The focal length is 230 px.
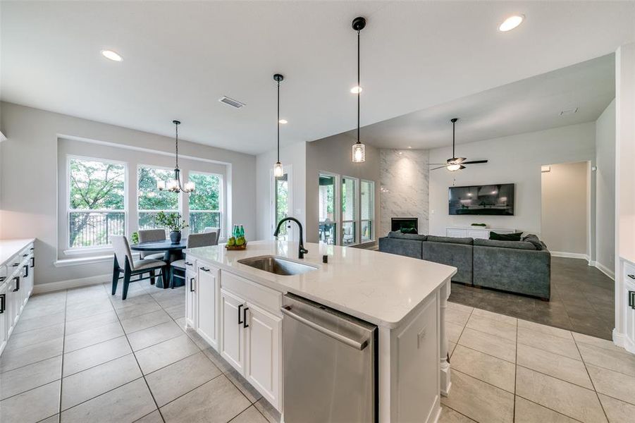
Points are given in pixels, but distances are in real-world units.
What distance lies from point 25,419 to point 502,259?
199 inches

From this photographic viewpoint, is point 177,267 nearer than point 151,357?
No

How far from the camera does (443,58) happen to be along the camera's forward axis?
7.50 feet

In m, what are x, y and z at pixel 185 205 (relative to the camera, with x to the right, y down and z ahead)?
(-2.99, -0.14, 5.31)

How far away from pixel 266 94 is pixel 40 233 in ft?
13.4

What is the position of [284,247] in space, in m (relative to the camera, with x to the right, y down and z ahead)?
(-0.37, 0.40, 2.64)

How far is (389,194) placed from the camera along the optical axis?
7504 mm

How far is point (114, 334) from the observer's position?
2.45 metres

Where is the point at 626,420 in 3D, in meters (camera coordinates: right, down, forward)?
(1.91, 1.29, 1.45)

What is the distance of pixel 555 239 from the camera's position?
21.4ft

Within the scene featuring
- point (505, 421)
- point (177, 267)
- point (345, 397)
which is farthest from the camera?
point (177, 267)

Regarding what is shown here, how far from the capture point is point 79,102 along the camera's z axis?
330 cm

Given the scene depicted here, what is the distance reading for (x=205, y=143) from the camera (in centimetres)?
528

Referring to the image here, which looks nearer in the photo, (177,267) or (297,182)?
(177,267)

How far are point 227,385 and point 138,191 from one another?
4492 millimetres

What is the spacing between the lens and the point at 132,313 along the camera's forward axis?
293 centimetres

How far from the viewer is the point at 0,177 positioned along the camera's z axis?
3.29 metres

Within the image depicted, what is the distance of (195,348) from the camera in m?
2.22

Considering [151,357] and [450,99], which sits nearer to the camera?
[151,357]

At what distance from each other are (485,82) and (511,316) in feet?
9.07

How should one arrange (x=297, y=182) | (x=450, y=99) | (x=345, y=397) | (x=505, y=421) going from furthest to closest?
(x=297, y=182), (x=450, y=99), (x=505, y=421), (x=345, y=397)

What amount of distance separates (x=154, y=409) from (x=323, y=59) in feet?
10.2

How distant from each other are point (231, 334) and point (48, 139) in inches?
177
